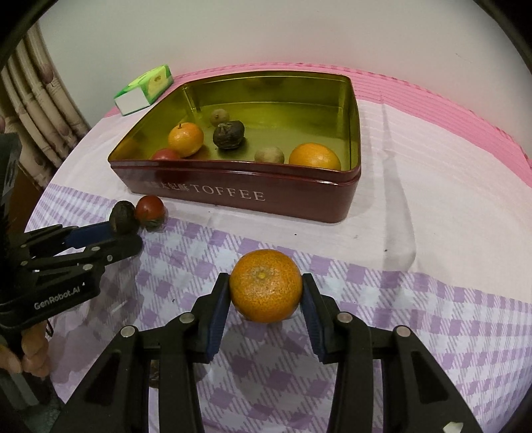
Suppose the image is rotated so its right edge becomes the top edge. Would the tomato at (167, 154) be below or above the orange at (265, 280)?
a. below b. above
a
Cutting a taut straight cable from the camera to each object, which object, the tomato at (167, 154) or the orange at (265, 280), gets the shorter cable?
a. the orange b. the tomato
a
Suppose someone rolled the orange at (265, 280) directly at the tomato at (167, 154). Would it head toward the right or left of the photo?
a. right b. left
b
Making a collage where they overlap and the real depth order is kept, which of the orange at (265, 280) or the tomato at (167, 154) goes behind?
a. the tomato b. the orange
a
After turning the picture upside down, would the orange at (265, 280) end up nearer the bottom edge than the tomato at (167, 154)?
a. yes b. no
b
